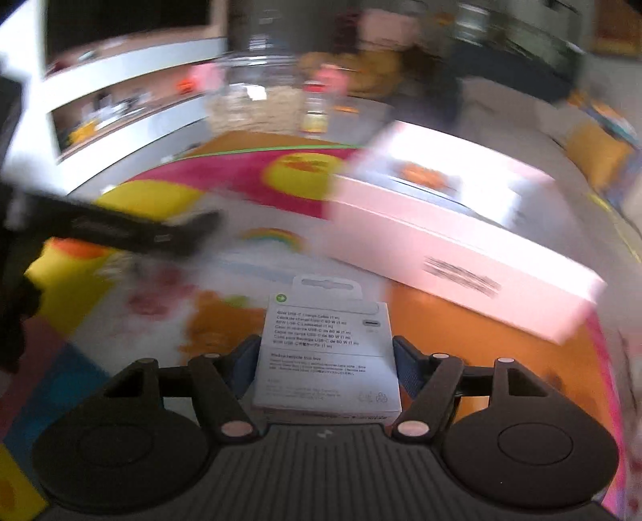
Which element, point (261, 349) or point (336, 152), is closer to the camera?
point (261, 349)

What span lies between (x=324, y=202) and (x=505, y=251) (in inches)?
7.16

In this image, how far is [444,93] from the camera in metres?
1.742

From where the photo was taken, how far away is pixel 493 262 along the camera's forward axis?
176 mm

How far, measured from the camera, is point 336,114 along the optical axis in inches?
40.55

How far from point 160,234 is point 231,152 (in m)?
0.256

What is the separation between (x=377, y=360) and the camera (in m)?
0.125

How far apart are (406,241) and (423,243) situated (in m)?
0.012

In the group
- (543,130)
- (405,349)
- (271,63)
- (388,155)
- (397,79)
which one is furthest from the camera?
(397,79)

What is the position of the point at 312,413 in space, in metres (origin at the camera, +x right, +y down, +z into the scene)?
(-0.005, 0.055, 0.106)

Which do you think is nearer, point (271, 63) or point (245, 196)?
point (245, 196)

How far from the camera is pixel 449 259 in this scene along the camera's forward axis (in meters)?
0.187

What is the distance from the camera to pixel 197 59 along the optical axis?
1900 mm

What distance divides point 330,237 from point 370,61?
238.9 centimetres

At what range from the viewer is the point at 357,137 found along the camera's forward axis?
2.769 feet

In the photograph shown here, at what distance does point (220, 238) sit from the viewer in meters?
0.245

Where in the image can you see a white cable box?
[326, 360]

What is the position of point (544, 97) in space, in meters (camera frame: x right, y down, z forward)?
(1.553, -1.231, 1.418)
